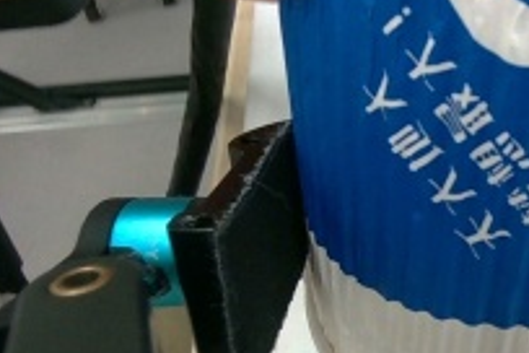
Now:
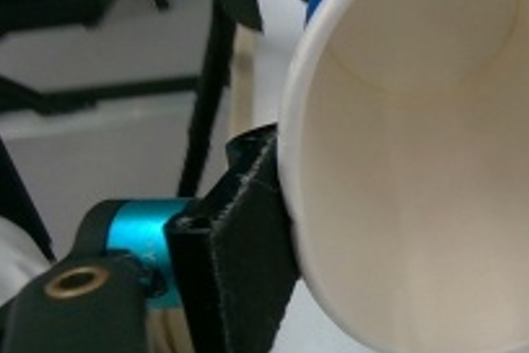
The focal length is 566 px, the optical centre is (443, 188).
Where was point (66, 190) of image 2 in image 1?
[64, 191]
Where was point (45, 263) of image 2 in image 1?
out of view
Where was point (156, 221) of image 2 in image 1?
on the gripper
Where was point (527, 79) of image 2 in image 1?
out of view
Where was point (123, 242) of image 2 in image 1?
on the gripper
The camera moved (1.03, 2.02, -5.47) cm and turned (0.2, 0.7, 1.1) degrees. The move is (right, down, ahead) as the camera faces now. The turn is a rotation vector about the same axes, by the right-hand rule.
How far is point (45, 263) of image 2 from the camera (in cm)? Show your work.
Match in image 1: out of view, so can't triangulate
Depth ~ 32.6 cm
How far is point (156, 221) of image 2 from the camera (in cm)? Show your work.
Match in image 1: it moves with the camera, so can't triangulate
Depth ~ 8.1 cm
